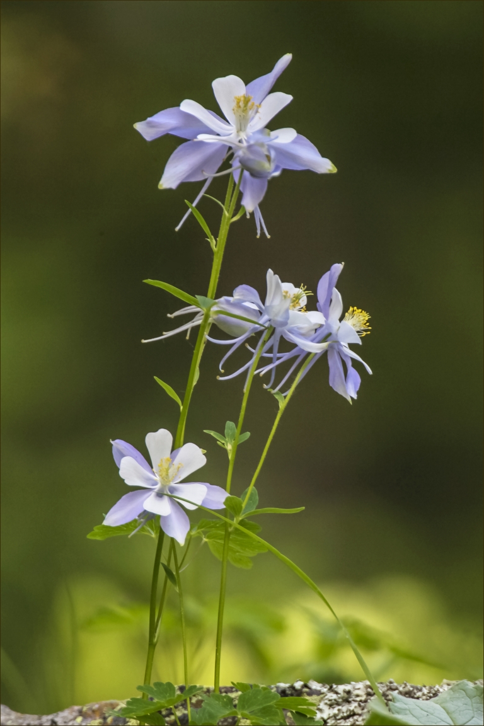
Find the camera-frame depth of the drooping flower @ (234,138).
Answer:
That's 11.3 inches.
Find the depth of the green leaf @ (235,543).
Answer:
That's 12.3 inches.
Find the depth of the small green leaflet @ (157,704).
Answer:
That's 10.8 inches.
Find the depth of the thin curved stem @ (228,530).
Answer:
That's 11.7 inches.
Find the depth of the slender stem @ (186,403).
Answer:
That's 11.5 inches.
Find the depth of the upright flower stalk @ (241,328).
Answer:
That's 11.5 inches.
